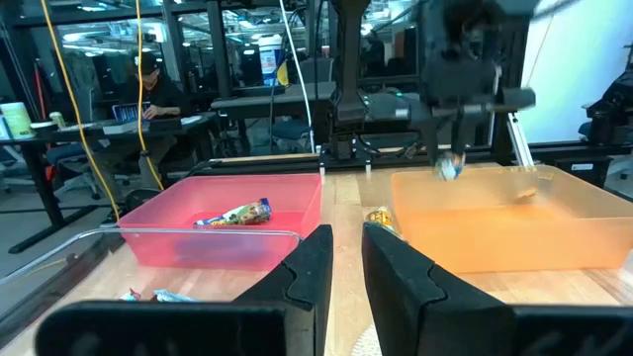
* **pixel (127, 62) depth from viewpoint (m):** 2.1
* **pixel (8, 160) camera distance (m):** 2.1
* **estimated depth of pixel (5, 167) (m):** 2.2
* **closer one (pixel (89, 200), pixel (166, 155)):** pixel (166, 155)
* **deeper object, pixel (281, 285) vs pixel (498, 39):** pixel (498, 39)
